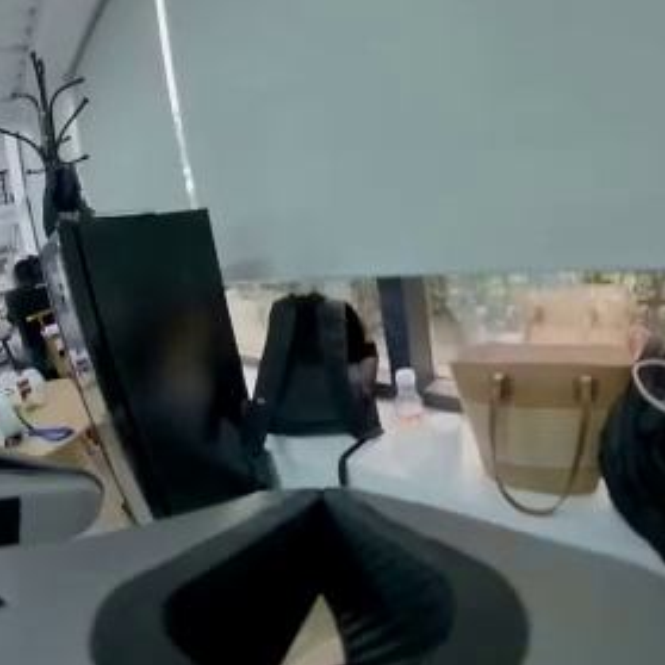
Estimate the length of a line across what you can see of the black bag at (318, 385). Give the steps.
Physical span ≈ 31.9 cm
Opposite edges: (259, 372), (375, 398)
Span in the image = √((375 - 259)² + (398 - 372)²) = 119 px
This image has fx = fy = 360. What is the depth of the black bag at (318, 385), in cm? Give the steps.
Depth = focal length · physical span / span in the image = 360 · 31.9 / 119 = 96.5 cm
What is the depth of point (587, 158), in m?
0.500
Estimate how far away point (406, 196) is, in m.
0.751
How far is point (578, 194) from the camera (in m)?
0.527
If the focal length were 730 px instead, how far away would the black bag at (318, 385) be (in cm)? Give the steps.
Depth = focal length · physical span / span in the image = 730 · 31.9 / 119 = 195.7 cm
